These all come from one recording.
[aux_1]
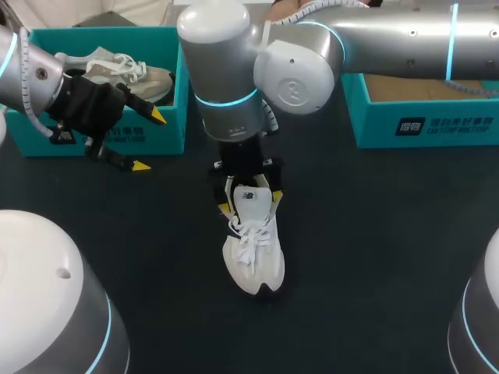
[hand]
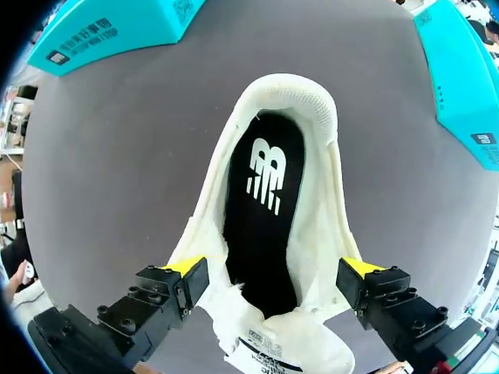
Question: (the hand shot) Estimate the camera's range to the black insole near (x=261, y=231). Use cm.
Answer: around 15.7 cm

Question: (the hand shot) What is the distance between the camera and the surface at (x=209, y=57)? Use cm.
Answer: around 17.5 cm

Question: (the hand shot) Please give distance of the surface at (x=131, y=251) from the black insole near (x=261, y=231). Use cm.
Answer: around 17.8 cm

